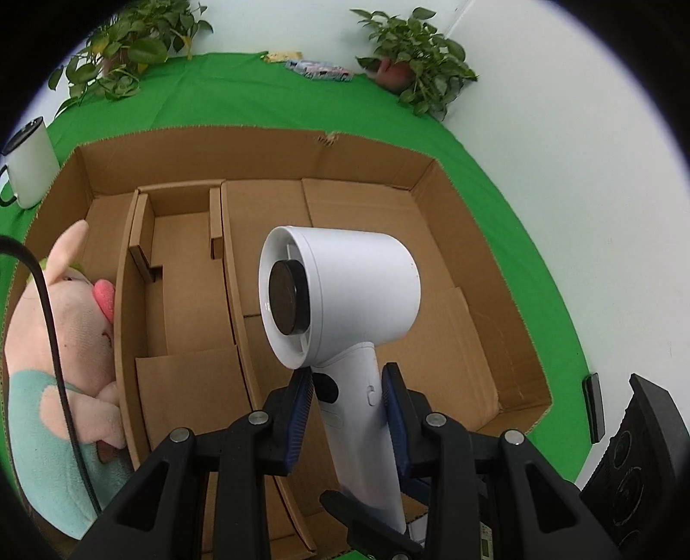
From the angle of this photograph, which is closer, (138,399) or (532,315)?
(138,399)

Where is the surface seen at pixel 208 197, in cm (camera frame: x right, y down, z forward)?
(-11.5, -8.4, 18.5)

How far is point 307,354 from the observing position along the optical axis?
0.095 meters

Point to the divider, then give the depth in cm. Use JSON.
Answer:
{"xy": [231, 276], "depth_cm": 15.6}

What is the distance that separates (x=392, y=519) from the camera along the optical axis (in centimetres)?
9.5

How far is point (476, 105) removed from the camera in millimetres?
621

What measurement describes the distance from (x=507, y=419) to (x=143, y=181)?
1.584 ft

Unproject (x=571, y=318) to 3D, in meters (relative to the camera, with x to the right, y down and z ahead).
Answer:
(0.570, 0.051, 0.494)

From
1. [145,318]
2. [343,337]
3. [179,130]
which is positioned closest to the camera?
[343,337]

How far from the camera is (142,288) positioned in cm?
15.9

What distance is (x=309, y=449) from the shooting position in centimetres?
17.3

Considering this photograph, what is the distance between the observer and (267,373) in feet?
0.605

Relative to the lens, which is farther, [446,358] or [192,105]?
[192,105]

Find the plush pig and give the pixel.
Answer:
(73, 319)

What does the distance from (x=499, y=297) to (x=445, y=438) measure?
0.836 ft

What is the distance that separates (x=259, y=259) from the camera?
23.2cm

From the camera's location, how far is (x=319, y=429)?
0.183 m

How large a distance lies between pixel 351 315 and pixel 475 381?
23.2cm

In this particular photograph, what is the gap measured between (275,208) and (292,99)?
1.248 ft
